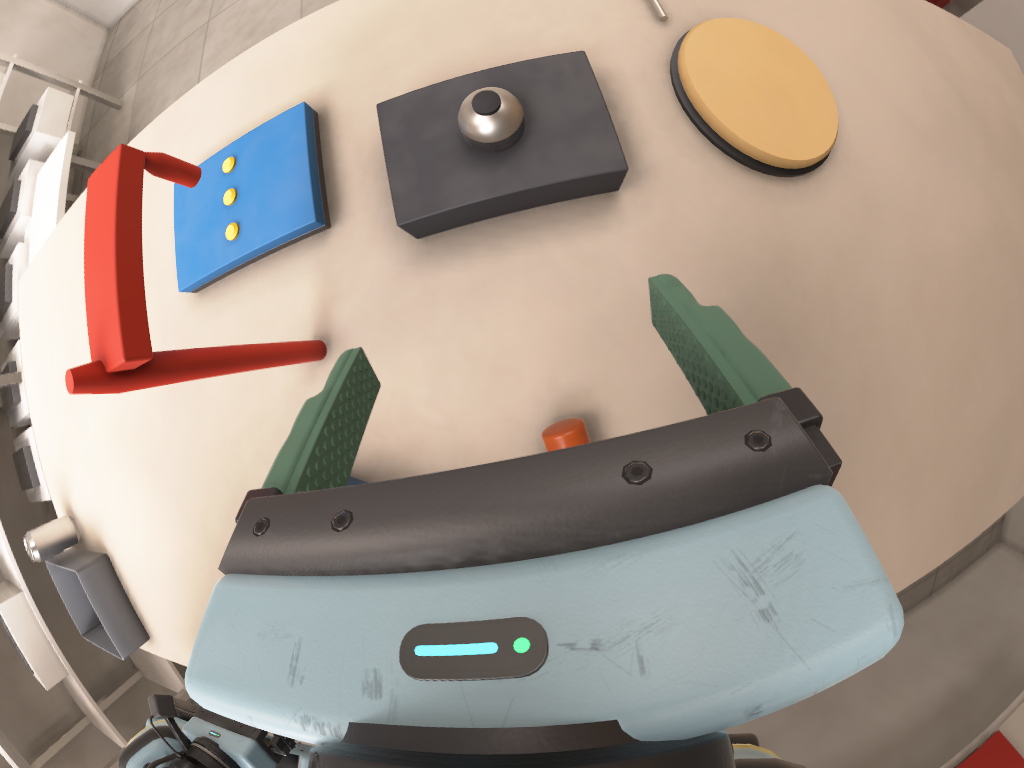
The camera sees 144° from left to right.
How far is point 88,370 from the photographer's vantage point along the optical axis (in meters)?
0.118

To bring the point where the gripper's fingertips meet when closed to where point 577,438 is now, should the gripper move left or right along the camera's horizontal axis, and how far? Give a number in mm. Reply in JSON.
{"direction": "right", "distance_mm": 52}

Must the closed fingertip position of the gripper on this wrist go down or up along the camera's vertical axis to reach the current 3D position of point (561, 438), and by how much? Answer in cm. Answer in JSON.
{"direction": "down", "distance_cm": 6.0}

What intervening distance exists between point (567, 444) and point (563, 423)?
2.4 cm

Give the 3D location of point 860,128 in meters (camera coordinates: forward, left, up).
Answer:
(0.271, -0.387, 0.284)

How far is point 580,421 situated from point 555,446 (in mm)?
28

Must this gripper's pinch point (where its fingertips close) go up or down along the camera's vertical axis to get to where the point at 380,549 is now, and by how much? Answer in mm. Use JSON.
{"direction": "down", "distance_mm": 45}

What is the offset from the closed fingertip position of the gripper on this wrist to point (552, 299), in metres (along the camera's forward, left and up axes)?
(0.180, -0.036, 0.050)

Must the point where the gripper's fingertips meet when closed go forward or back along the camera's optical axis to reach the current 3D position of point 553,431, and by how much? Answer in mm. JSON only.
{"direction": "forward", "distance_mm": 163}

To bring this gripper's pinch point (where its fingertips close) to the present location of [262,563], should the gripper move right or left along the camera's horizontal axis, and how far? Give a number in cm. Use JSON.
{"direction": "left", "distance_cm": 4.3}

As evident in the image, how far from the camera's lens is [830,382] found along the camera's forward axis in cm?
31.3

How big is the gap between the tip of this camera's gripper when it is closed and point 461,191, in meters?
0.180

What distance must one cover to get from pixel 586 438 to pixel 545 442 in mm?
32

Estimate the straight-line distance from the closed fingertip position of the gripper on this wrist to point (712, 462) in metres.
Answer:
0.106

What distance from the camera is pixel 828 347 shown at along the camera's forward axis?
310 millimetres

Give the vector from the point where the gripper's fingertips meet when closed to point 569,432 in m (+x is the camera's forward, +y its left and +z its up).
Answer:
(0.153, -0.046, -0.056)

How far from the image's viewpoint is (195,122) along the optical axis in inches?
13.39

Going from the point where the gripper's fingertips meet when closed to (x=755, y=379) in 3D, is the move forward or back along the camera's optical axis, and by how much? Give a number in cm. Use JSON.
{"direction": "back", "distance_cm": 6.8}

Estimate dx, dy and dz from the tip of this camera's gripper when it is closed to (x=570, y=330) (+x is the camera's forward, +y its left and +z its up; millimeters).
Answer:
(181, -51, 25)

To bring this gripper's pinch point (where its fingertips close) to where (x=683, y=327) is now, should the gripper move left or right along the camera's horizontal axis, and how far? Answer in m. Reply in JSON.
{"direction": "right", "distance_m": 0.053}
